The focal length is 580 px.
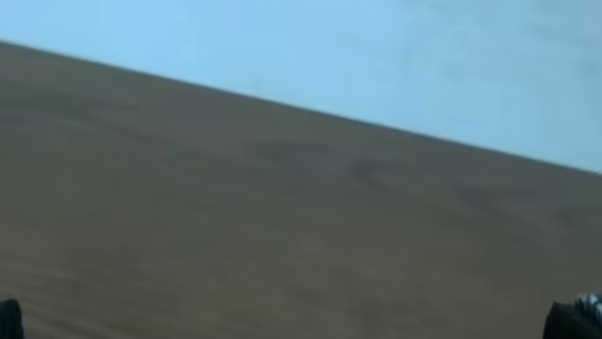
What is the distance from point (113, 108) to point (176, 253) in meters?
0.204

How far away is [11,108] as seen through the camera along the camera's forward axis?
0.520 metres

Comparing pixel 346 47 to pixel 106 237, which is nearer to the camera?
pixel 106 237

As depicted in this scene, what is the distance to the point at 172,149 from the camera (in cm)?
52.0

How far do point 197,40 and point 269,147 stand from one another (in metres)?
0.146

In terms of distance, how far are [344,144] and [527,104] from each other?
0.202 m

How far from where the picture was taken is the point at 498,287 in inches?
18.24

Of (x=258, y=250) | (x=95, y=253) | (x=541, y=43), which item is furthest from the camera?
(x=541, y=43)

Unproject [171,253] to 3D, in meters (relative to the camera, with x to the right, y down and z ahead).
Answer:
(-0.093, 0.059, 0.417)

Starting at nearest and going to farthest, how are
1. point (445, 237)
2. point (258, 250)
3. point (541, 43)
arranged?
point (258, 250) → point (445, 237) → point (541, 43)

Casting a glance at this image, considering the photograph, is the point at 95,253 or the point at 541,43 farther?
the point at 541,43

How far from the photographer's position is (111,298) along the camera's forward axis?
0.375 metres

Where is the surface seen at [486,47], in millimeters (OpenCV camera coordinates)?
(187, -124, 586)

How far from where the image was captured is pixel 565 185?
0.620 metres

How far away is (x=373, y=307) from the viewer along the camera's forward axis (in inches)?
16.40

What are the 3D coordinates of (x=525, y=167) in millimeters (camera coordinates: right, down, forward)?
(242, -3, 634)

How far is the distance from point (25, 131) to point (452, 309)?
14.89 inches

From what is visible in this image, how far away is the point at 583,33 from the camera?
1.876ft

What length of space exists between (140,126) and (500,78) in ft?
1.204

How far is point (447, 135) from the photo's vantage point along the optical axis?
0.644 metres

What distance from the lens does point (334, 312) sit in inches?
15.97

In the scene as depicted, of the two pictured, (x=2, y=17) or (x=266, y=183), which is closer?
(x=266, y=183)

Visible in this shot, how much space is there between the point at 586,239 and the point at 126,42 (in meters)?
0.495
